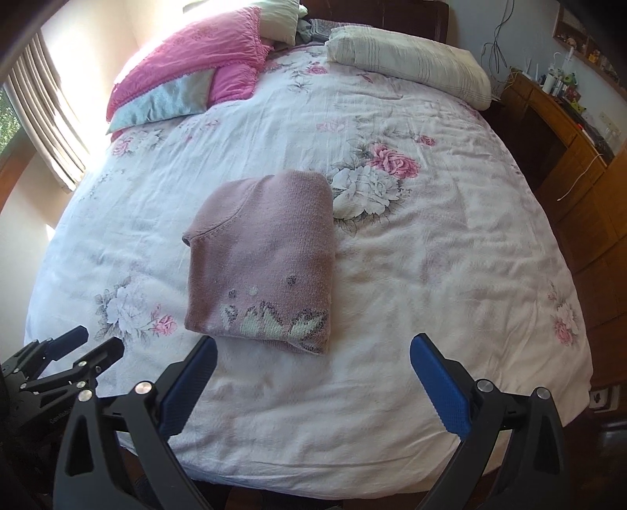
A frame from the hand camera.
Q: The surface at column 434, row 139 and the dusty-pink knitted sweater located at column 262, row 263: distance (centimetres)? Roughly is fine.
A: A string stretched from the surface at column 434, row 139 to the dusty-pink knitted sweater located at column 262, row 263 would measure 60 cm.
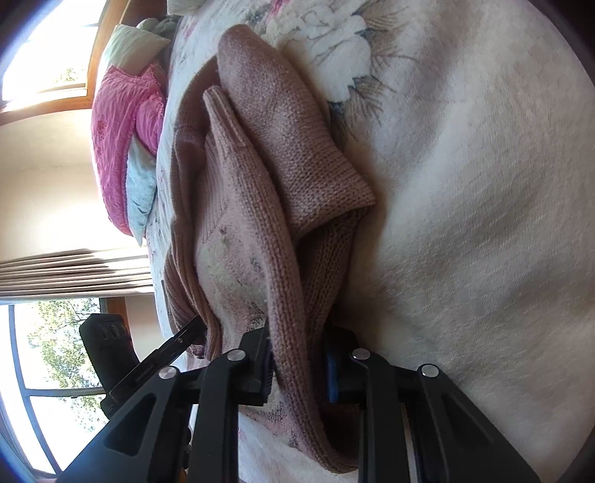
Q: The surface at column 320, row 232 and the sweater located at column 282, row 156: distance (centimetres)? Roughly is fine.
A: A string stretched from the surface at column 320, row 232 to the sweater located at column 282, row 156 would measure 4 cm.
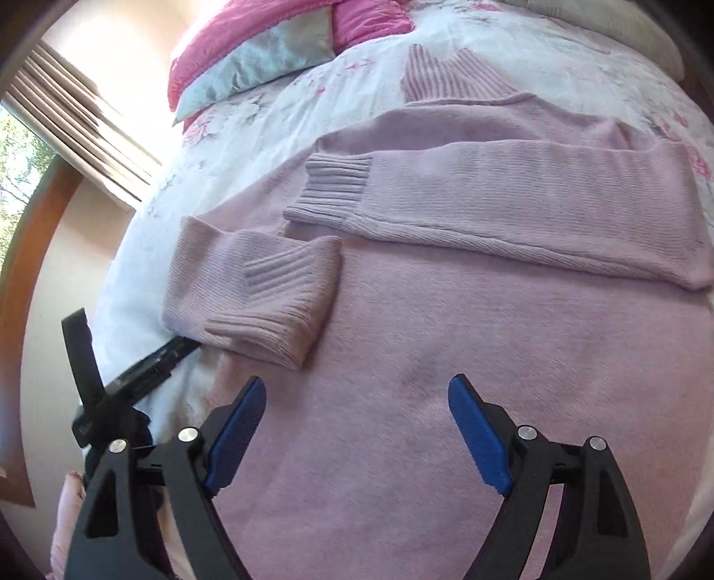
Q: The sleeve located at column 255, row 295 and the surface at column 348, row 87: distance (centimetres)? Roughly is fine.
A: A string stretched from the sleeve located at column 255, row 295 to the surface at column 348, row 87 would measure 33 cm.
